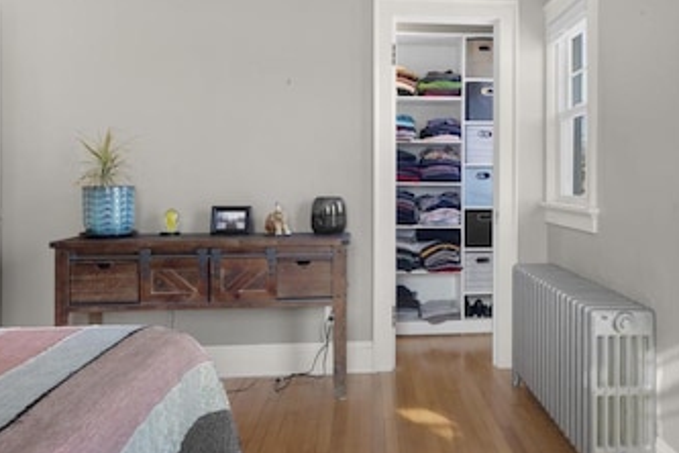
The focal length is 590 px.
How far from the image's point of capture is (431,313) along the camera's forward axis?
4201 millimetres

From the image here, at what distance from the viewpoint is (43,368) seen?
4.75 feet

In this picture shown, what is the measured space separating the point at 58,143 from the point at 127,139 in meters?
0.36

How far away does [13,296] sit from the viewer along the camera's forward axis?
3.54m

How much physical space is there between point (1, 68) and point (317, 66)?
167 cm

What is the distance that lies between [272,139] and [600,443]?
89.8 inches

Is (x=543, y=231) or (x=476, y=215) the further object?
(x=476, y=215)

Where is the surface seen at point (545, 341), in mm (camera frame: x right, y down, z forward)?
(883, 488, 2436)

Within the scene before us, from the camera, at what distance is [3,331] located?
1799 millimetres

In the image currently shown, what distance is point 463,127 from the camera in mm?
4077

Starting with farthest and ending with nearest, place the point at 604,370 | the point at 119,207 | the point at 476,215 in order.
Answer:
1. the point at 476,215
2. the point at 119,207
3. the point at 604,370

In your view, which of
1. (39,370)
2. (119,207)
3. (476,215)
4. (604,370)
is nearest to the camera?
(39,370)

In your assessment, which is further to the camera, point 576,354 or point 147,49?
point 147,49

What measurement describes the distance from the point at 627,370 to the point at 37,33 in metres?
3.35

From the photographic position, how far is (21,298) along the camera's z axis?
3536mm

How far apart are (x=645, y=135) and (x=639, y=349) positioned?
2.59 ft

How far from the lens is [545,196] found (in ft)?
10.7

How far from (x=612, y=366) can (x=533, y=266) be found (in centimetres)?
103

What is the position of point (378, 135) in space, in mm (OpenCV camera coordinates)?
(236, -514, 3323)

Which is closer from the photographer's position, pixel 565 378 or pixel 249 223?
pixel 565 378

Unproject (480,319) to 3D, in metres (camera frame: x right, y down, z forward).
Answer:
(1.03, 0.66, 4.20)

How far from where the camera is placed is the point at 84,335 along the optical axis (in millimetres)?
1723

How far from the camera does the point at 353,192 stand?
3397mm
